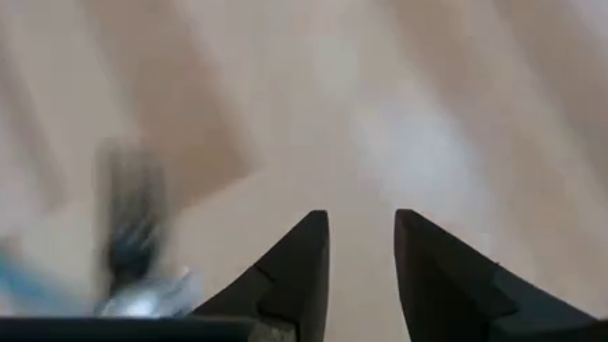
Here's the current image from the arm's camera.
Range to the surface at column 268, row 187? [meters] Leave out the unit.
0.206
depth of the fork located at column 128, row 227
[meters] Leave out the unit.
0.209
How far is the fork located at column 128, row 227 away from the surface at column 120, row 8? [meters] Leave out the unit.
0.110
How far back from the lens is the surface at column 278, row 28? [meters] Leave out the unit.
0.216
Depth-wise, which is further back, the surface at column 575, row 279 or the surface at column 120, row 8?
surface at column 120, row 8
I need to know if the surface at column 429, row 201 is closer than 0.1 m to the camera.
no
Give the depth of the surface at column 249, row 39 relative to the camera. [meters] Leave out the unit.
0.216
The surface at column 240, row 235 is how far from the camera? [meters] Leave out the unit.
0.204
